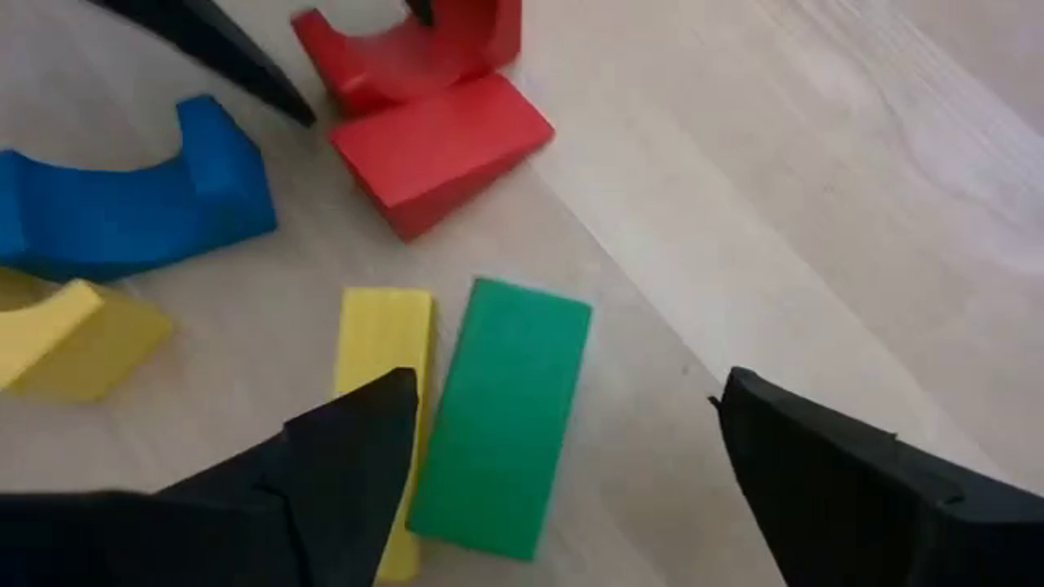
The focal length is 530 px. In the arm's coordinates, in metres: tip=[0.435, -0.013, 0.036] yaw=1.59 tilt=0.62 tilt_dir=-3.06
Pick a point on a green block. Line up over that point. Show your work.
Green block: at (496, 414)
Going straight down, the gripper lands at: (575, 391)
Error right in the picture: about -0.018 m
Error up in the picture: about -0.005 m
Picture right, in the arm's axes = (cos(yaw), sin(yaw)) = (cos(1.59), sin(1.59)) = (-0.019, 1.000)
Picture up, in the arm's axes = (-sin(yaw), cos(yaw)) = (-1.000, -0.019)
Move = error right * picture right + error up * picture up = -0.018 * (-0.019, 1.000) + (-0.005) * (-1.000, -0.019) = (0.005, -0.018) m
New position = tip + move = (0.435, -0.013) + (0.005, -0.018) = (0.440, -0.031) m
Length of the move = sqrt(0.005^2 + (-0.018)^2) = 0.019 m
Lined up to begin with (within 0.02 m)? 0.019 < 0.02, so yes
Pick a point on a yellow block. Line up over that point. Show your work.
Yellow block: at (384, 339)
Going straight down, the gripper lands at: (575, 391)
Error right in the picture: about -0.050 m
Error up in the picture: about 0.015 m
Picture right, in the arm's axes = (cos(yaw), sin(yaw)) = (cos(1.59), sin(1.59)) = (-0.019, 1.000)
Picture up, in the arm's axes = (-sin(yaw), cos(yaw)) = (-1.000, -0.019)
Move = error right * picture right + error up * picture up = -0.050 * (-0.019, 1.000) + 0.015 * (-1.000, -0.019) = (-0.014, -0.050) m
New position = tip + move = (0.435, -0.013) + (-0.014, -0.050) = (0.421, -0.063) m
Length of the move = sqrt((-0.014)^2 + (-0.050)^2) = 0.052 m
Lined up to begin with (within 0.02 m)? 0.052 >= 0.02, so no
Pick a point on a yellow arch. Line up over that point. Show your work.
Yellow arch: at (67, 341)
Going straight down, the gripper lands at: (575, 391)
Error right in the picture: about -0.121 m
Error up in the picture: about 0.011 m
Picture right, in the arm's axes = (cos(yaw), sin(yaw)) = (cos(1.59), sin(1.59)) = (-0.019, 1.000)
Picture up, in the arm's axes = (-sin(yaw), cos(yaw)) = (-1.000, -0.019)
Move = error right * picture right + error up * picture up = -0.121 * (-0.019, 1.000) + 0.011 * (-1.000, -0.019) = (-0.009, -0.121) m
New position = tip + move = (0.435, -0.013) + (-0.009, -0.121) = (0.426, -0.134) m
Length of the move = sqrt((-0.009)^2 + (-0.121)^2) = 0.121 m
Lined up to begin with (within 0.02 m)? 0.121 >= 0.02, so no
